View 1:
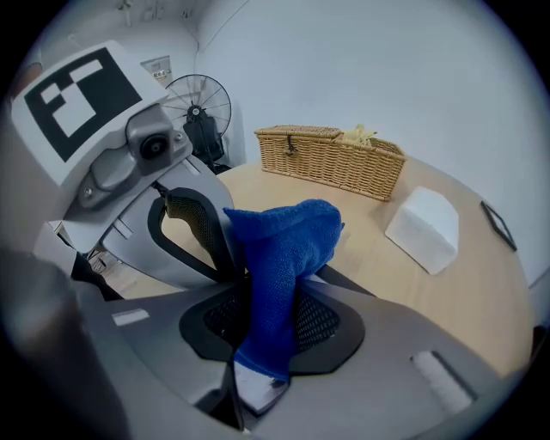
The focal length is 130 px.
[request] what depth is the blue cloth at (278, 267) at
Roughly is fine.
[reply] 0.08 m.
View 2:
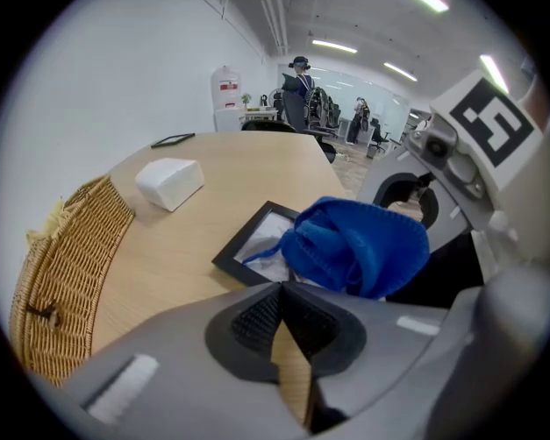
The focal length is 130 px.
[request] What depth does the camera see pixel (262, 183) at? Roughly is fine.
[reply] 0.25 m.
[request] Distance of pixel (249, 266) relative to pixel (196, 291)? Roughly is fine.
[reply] 0.06 m.
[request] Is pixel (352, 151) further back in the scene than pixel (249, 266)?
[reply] Yes.
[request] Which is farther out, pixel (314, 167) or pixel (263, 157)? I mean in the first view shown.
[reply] Pixel (263, 157).
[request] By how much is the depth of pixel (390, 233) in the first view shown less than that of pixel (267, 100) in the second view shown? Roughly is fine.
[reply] 2.59 m.
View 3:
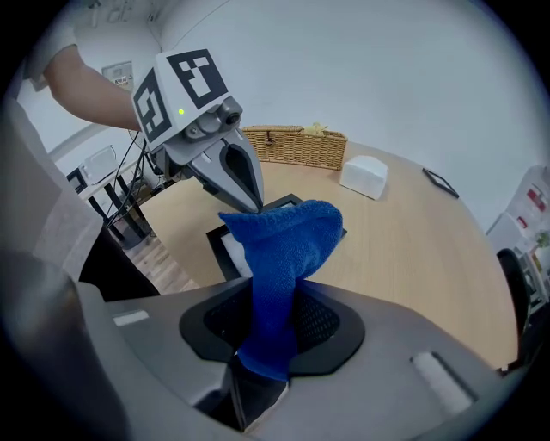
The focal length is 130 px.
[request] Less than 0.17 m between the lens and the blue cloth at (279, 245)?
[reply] Yes.
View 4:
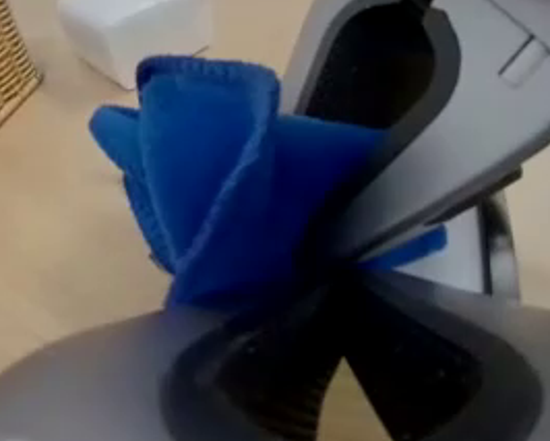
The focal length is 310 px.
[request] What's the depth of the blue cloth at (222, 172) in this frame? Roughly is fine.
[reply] 0.09 m.
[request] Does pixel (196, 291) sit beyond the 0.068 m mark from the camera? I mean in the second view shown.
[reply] Yes.
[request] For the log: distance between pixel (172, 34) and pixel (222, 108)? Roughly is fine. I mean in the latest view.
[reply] 0.16 m.
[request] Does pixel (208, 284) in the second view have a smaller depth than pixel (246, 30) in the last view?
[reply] Yes.
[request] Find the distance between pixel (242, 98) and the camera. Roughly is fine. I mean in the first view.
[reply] 1.08 m.
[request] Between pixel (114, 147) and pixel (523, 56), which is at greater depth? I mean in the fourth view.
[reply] Pixel (114, 147).
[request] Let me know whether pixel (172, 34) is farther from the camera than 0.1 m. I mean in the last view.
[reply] Yes.
